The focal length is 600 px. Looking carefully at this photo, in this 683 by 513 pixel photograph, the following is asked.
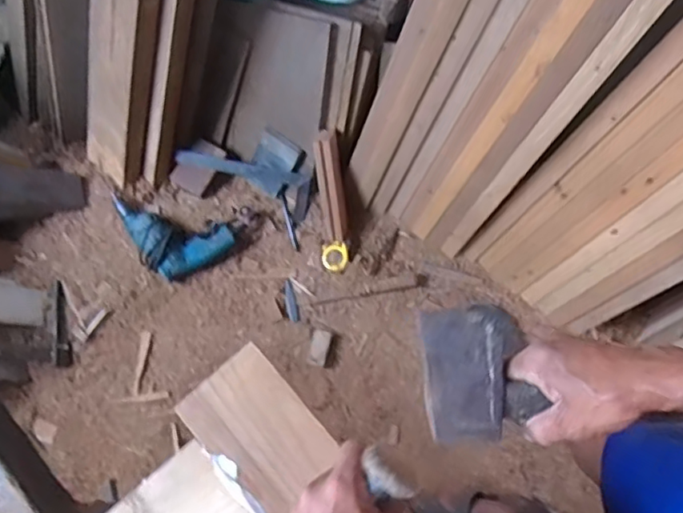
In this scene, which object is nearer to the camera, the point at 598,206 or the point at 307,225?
the point at 598,206

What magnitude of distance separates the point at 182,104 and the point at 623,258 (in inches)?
33.82

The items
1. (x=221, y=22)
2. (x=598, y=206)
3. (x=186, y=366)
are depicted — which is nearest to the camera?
(x=598, y=206)

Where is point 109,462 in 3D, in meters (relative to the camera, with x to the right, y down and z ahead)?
(-0.447, 0.397, 1.156)

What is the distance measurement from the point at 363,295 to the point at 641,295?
1.731 feet

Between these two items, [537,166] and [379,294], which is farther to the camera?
[379,294]

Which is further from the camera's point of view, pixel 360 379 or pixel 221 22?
pixel 360 379

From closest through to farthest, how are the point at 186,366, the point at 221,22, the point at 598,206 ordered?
1. the point at 598,206
2. the point at 221,22
3. the point at 186,366

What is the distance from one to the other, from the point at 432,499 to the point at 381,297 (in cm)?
41.1

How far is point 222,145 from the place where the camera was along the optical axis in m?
1.28

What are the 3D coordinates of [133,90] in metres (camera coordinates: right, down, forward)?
(-0.380, -0.302, 1.096)

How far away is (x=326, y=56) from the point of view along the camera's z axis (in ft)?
3.74

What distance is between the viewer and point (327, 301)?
1.27m

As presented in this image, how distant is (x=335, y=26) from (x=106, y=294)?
27.40 inches

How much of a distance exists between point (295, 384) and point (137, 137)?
59.7 centimetres

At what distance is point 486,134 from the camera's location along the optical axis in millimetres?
1003

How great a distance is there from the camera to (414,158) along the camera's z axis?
3.654 feet

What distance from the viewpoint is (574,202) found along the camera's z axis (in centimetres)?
103.1

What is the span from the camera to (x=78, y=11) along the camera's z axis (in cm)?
106.3

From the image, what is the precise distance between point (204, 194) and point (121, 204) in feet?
0.56

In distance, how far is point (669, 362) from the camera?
17.78 inches

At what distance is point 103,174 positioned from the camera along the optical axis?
1.27m

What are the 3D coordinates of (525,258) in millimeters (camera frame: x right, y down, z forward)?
(363, 5, 1192)
